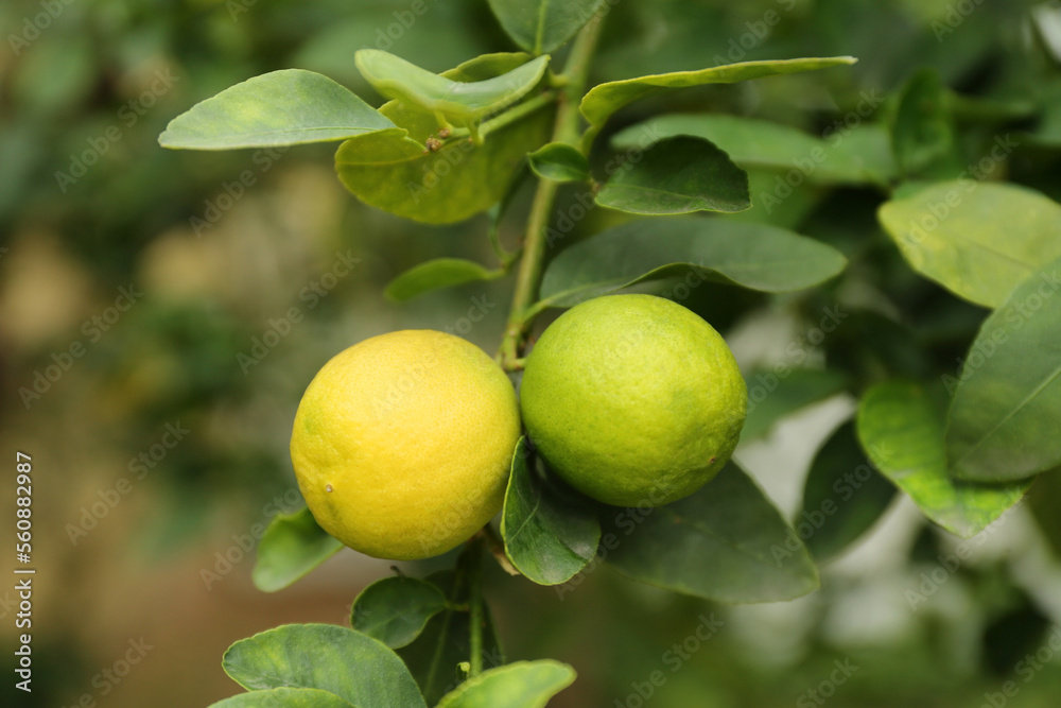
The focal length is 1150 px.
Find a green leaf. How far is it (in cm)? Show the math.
Position in the image: (685, 254)
Opposite edges: (550, 264), (838, 252)
Span in the image = sqrt((838 - 550)^2 + (264 - 252)^2) = 288 px
Real span ≈ 6.0 cm
Distance = focal length * real span / span in the image = 1150 * 6.0 / 288 = 24.0 cm
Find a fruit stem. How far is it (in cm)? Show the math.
Position in the image: (549, 196)
Opposite edges: (504, 368), (593, 18)
Span in the image = sqrt((593 - 504)^2 + (368 - 18)^2) = 361 px
Real span ≈ 8.0 cm
Distance = focal length * real span / span in the image = 1150 * 8.0 / 361 = 25.5 cm
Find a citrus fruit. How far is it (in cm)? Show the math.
Position in the image: (405, 443)
Opposite edges: (331, 534), (480, 349)
Span in the image = sqrt((480 - 331)^2 + (534 - 349)^2) = 238 px
Real span ≈ 4.3 cm
Distance = focal length * real span / span in the image = 1150 * 4.3 / 238 = 20.8 cm
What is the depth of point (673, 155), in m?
0.23
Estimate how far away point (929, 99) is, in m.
0.28
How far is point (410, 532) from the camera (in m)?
0.21
